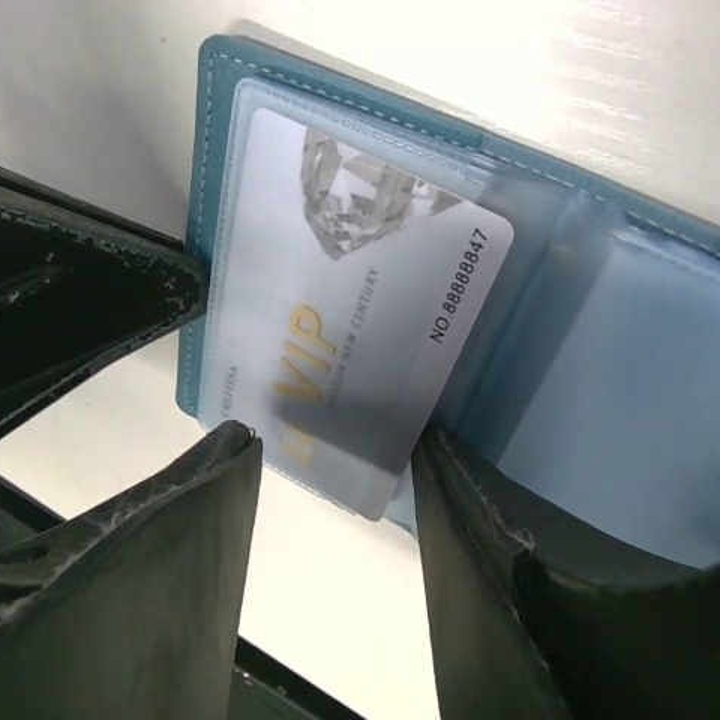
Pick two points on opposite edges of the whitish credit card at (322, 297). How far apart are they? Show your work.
Actual size ≈ 5.8 cm
Opposite edges: (216, 247), (455, 359)
Apparent size = √((455 - 216)² + (359 - 247)²) = 264 px
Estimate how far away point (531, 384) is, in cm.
12.6
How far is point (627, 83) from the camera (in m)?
0.10
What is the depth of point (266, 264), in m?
0.14
